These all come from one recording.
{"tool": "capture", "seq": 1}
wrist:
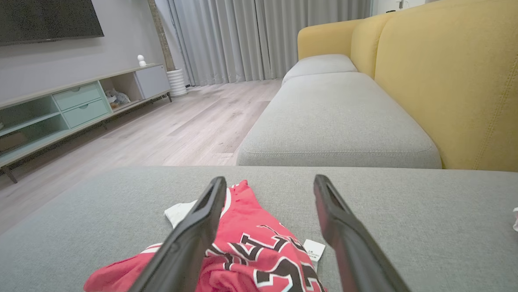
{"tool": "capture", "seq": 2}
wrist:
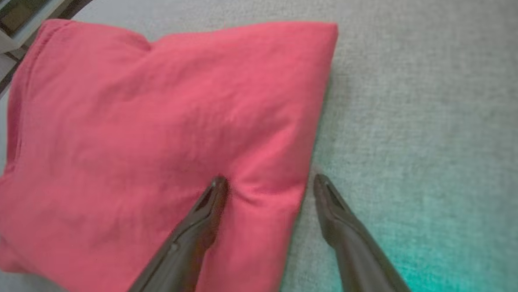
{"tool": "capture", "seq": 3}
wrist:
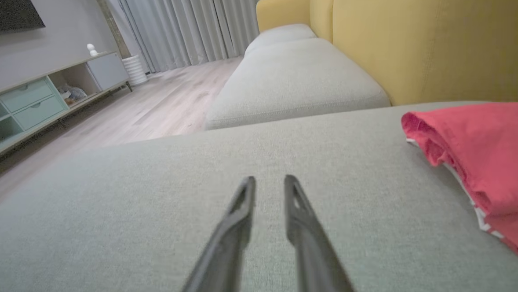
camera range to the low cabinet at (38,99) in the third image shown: 179.2 centimeters.
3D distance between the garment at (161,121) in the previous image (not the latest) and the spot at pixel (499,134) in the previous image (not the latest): 13.7 centimeters.
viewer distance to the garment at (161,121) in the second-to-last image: 10.4 centimeters.
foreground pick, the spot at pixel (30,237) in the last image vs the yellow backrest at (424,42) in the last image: The spot at pixel (30,237) in the last image.
